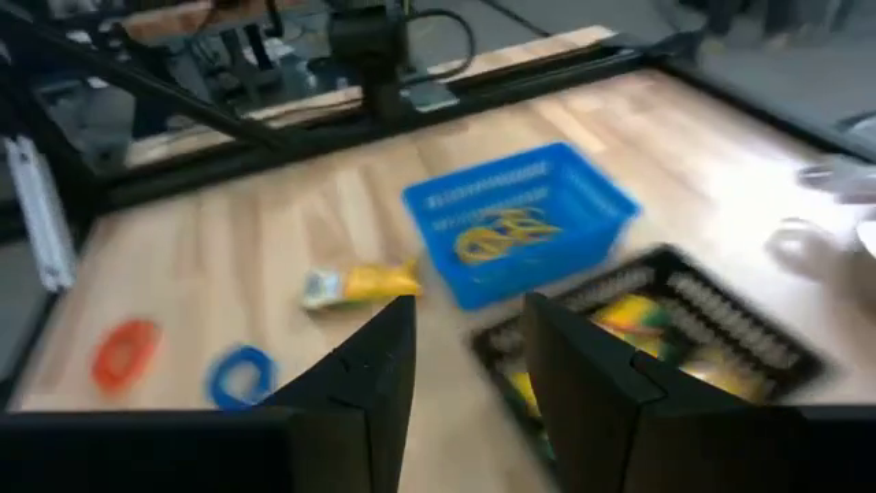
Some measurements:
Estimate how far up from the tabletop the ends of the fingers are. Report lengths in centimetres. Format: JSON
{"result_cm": 18.6}
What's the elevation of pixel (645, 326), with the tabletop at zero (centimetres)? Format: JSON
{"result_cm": 4.2}
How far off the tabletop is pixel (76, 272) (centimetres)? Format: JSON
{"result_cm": 0.0}
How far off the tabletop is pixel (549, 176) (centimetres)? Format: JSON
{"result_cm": 3.1}
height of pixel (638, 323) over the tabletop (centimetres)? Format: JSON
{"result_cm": 4.1}
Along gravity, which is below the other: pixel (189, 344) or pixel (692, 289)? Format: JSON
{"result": "pixel (189, 344)"}
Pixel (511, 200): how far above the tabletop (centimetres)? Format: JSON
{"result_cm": 1.9}
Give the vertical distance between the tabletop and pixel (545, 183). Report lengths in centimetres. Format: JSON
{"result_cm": 2.5}
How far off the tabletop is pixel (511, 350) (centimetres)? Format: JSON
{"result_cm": 2.9}
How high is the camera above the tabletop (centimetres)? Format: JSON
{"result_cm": 27.4}
